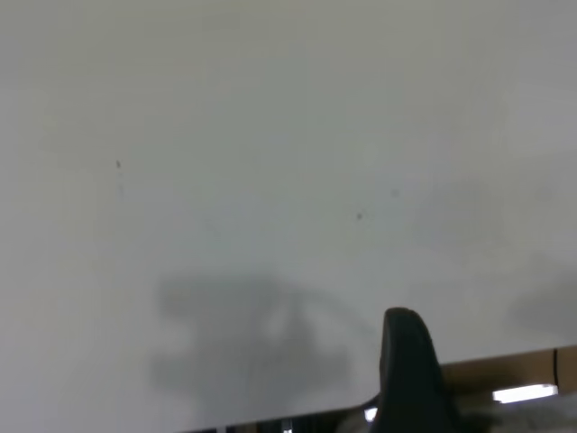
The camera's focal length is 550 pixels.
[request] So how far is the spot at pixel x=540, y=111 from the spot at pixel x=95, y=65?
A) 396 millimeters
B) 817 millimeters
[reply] A)
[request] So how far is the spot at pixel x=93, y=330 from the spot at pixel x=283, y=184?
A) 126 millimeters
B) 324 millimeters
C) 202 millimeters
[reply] C)
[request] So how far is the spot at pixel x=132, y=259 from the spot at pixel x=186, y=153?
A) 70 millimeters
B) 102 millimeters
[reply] B)
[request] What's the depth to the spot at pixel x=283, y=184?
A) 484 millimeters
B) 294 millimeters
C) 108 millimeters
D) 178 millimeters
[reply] A)
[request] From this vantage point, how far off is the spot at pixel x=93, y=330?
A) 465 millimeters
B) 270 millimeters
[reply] A)
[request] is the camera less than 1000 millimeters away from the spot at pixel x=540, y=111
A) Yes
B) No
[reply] A)
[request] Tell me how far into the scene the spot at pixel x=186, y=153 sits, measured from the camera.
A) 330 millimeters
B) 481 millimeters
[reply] B)
